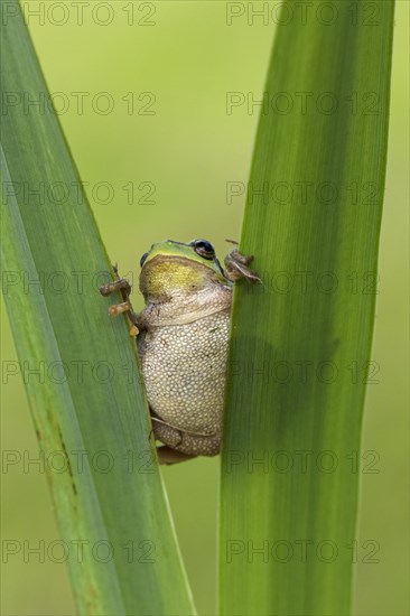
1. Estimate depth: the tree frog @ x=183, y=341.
10 in
